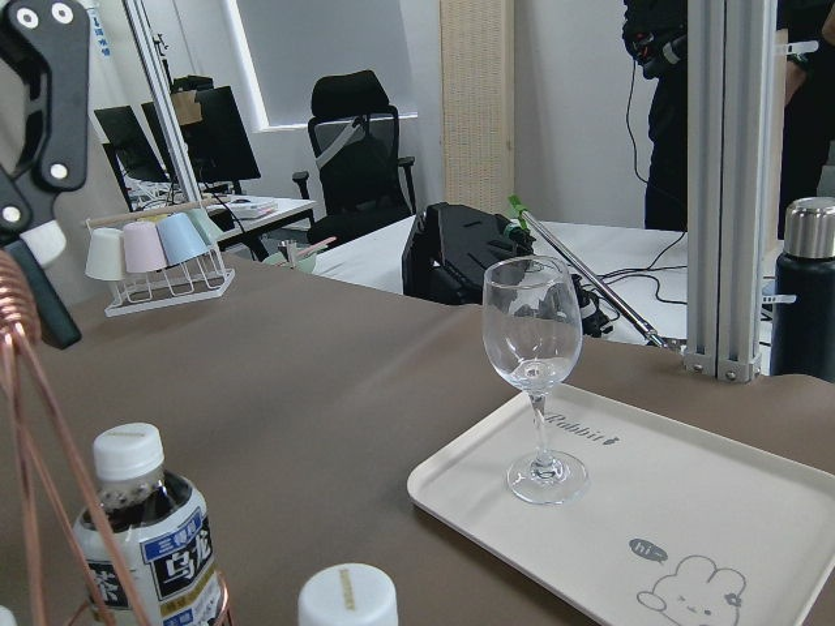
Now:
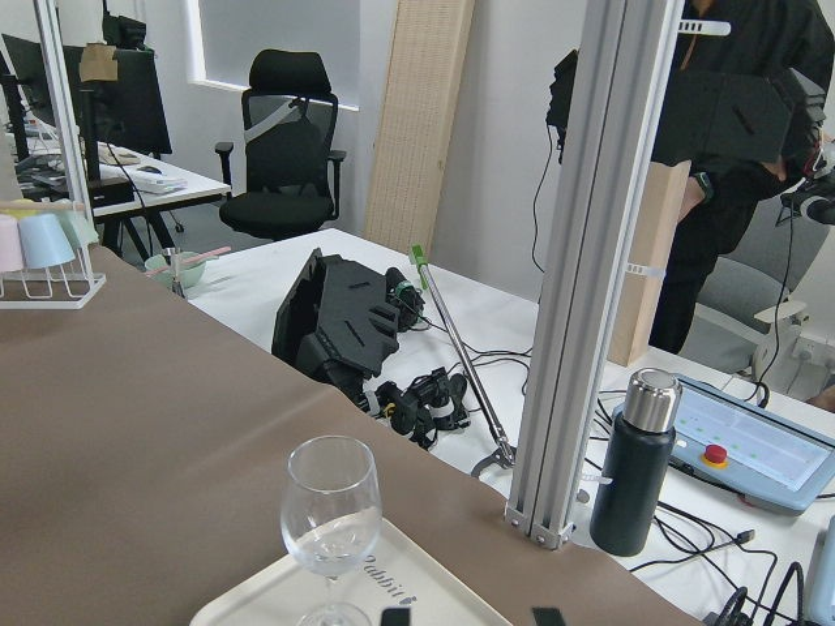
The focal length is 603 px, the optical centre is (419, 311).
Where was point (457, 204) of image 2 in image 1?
[532, 182]
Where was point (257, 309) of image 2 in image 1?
[375, 280]
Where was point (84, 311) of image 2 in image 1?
[224, 297]
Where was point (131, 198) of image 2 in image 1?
[232, 226]
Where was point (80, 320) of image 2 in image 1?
[222, 304]
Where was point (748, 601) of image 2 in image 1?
out of view
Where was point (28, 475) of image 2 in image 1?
[218, 410]
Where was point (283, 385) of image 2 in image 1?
[425, 314]
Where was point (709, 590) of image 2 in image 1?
out of view
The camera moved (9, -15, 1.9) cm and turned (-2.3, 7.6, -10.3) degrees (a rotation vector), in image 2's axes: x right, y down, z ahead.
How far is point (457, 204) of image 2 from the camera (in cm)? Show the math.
In image 1: (532, 182)
Lens distortion: small
Without the rotation = (532, 182) rotated by (2.3, -7.6, 10.3) degrees = (475, 174)
Shift in y = 174 - 204 = -30 px
Pixels from centre = 174 - 311 = -137 px
Depth = (focal length * move down - pixels from centre * move ahead) / shift = (603 * (-15) - (-137) * 1.9) / (-30) = (-9045 - (-260.3)) / (-30) = -8784.7 / (-30) = 292.8 cm
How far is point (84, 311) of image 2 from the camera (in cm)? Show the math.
In image 1: (224, 297)
Lens distortion: small
Without the rotation = (224, 297) rotated by (2.3, -7.6, 10.3) degrees = (139, 227)
Shift in y = 227 - 311 = -84 px
Pixels from centre = 227 - 311 = -84 px
Depth = (focal length * move down - pixels from centre * move ahead) / shift = (603 * (-15) - (-84) * 1.9) / (-84) = (-9045 - (-159.6)) / (-84) = -8885.4 / (-84) = 105.8 cm
